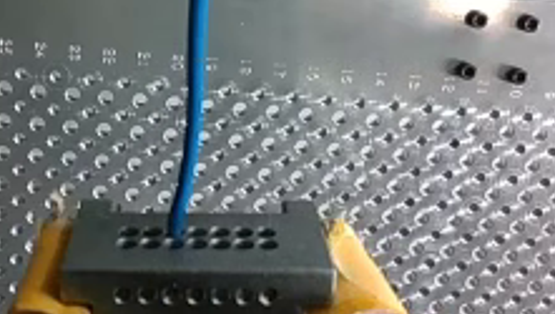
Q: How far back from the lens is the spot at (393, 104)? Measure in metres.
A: Measured from the camera, the spot at (393, 104) is 0.46 m away.
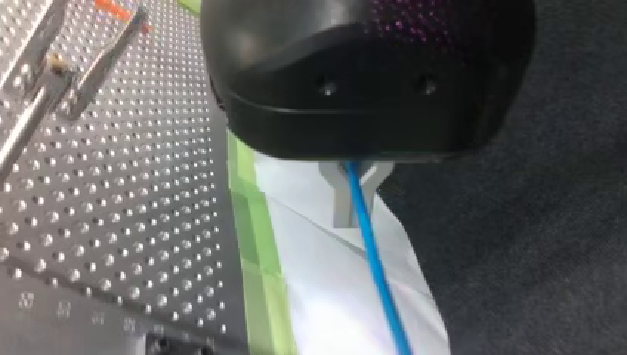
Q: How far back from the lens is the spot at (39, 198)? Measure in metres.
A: Measured from the camera, the spot at (39, 198) is 0.30 m away.
